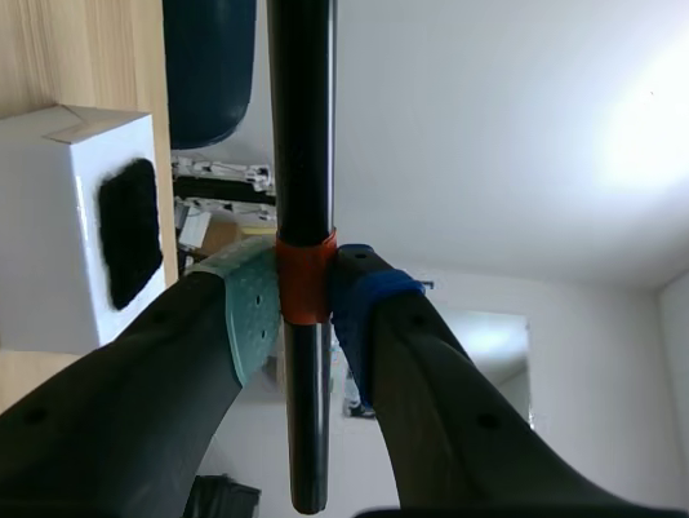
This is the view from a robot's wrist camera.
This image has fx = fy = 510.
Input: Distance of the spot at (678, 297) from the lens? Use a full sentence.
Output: From where the picture was taken, the spot at (678, 297) is about 252.8 cm away.
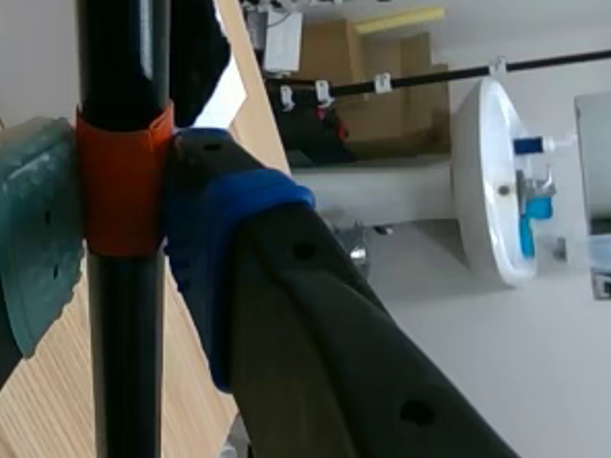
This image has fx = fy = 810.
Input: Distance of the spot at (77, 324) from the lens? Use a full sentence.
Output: From where the picture was taken, the spot at (77, 324) is about 42.1 cm away.
